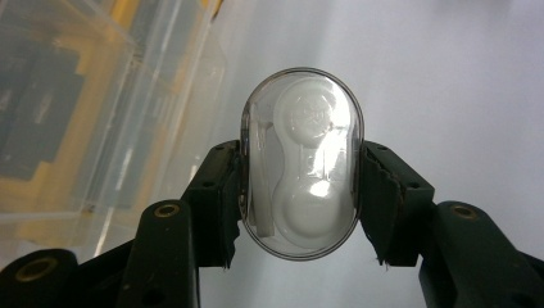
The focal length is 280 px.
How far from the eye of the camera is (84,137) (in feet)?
0.617

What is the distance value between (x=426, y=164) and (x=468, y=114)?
0.064 meters

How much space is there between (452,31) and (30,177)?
38.2 centimetres

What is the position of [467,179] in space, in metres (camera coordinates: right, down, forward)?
(0.180, 0.023, 0.255)

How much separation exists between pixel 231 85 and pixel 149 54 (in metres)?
0.089

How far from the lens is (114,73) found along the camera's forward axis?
19.7 centimetres

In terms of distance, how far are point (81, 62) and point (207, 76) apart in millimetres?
132

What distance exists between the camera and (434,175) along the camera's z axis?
0.848 ft

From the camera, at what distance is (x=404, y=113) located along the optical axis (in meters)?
0.272

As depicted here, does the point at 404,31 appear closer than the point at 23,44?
No

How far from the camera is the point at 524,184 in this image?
0.815ft

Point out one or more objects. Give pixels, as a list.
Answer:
- clear oval case (302, 164)

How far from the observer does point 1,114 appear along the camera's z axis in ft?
0.583

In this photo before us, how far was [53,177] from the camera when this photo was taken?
18.0cm

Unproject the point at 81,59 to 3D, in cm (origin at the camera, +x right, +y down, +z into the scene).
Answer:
(-13.1, -6.5, 19.0)

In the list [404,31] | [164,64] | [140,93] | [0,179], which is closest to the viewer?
[0,179]

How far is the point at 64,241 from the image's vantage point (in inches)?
7.10

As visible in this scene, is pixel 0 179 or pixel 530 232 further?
pixel 530 232
